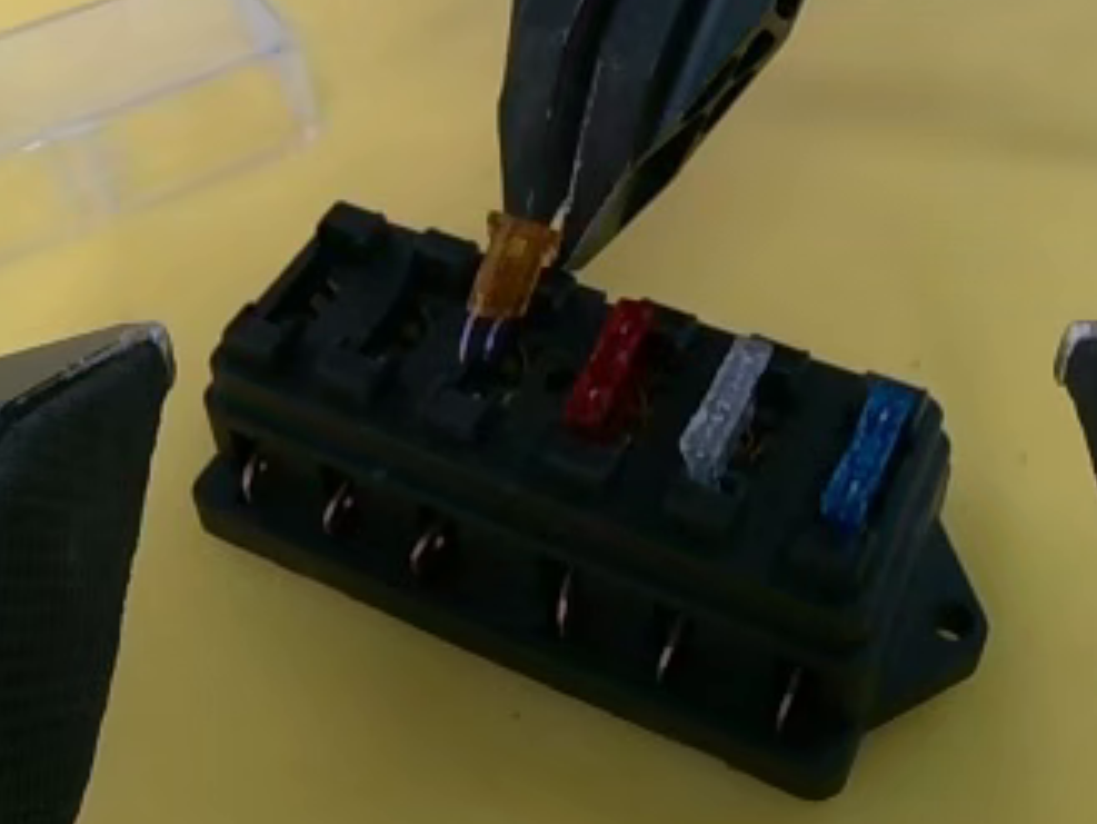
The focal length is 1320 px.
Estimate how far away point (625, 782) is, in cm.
16.7
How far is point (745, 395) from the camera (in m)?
0.167
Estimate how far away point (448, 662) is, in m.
0.182
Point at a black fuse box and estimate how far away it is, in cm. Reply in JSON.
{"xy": [728, 615], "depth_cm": 15.8}
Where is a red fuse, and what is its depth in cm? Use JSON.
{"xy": [601, 408], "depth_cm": 16.7}
